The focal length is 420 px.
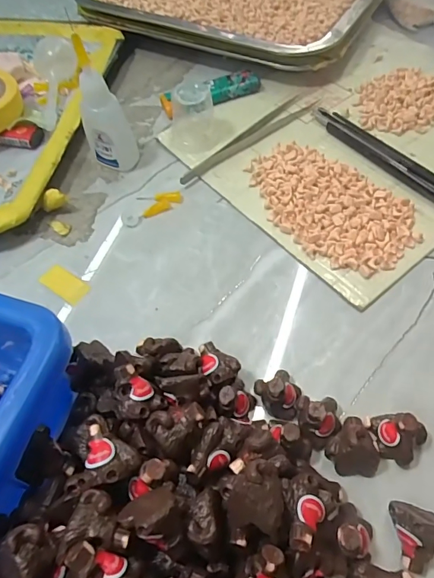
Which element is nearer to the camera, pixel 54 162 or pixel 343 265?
pixel 343 265

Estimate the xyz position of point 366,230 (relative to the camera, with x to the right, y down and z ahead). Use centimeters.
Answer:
(8.9, -3.5, 25.1)

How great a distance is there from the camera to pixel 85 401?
0.643ft

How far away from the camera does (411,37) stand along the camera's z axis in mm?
370

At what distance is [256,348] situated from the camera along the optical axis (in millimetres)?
224

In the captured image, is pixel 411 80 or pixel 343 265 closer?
pixel 343 265

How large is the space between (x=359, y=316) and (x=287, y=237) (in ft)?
0.215

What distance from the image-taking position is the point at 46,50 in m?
0.350

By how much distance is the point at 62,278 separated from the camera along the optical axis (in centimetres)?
25.7

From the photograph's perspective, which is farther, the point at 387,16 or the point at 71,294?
the point at 387,16

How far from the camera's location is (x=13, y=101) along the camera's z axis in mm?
324

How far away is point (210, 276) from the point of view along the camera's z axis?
252 mm

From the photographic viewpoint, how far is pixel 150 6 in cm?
37.0

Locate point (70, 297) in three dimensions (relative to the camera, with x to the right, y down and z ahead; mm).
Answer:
(-87, 5, 249)

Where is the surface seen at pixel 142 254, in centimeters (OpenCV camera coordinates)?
(-4.7, -2.2, 26.4)

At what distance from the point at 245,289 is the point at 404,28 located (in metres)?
0.304

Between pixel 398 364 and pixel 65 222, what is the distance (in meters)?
0.222

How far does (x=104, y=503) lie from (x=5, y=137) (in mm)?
282

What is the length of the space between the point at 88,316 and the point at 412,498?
0.185 m

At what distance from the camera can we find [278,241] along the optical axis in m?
0.261

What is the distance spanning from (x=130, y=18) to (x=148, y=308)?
0.933ft

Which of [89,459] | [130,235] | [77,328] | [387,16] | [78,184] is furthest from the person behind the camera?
[387,16]

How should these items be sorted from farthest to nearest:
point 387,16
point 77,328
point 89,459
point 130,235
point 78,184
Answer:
point 387,16 > point 78,184 > point 130,235 > point 77,328 > point 89,459
